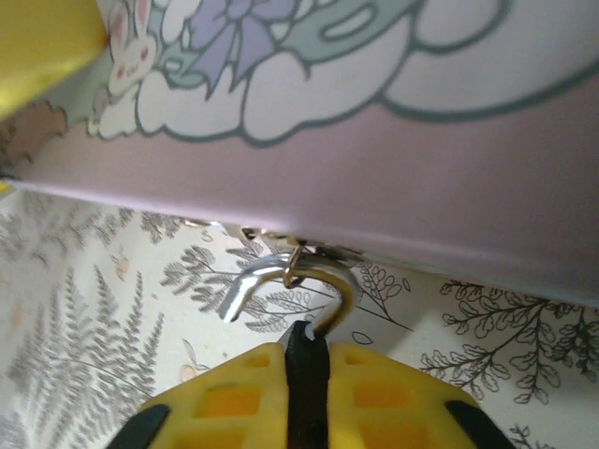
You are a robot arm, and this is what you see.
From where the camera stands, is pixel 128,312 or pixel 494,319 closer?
pixel 494,319
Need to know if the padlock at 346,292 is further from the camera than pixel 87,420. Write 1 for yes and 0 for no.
0
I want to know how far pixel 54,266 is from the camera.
22.8 centimeters
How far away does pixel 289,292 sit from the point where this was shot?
12.2 centimeters
